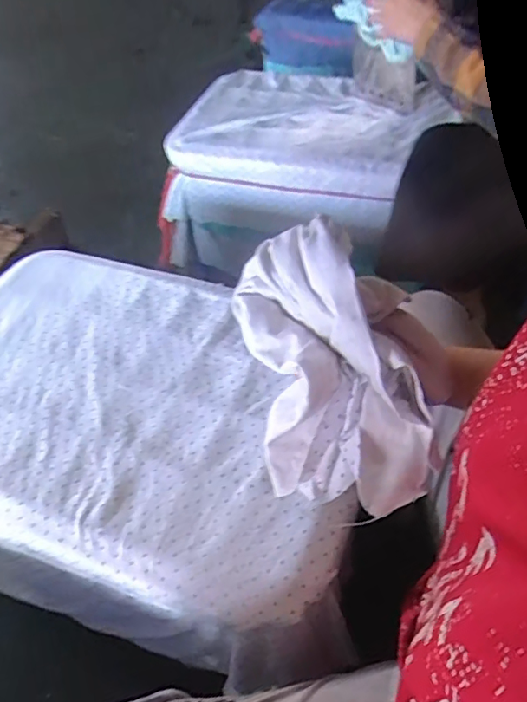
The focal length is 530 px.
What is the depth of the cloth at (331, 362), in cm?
43.5
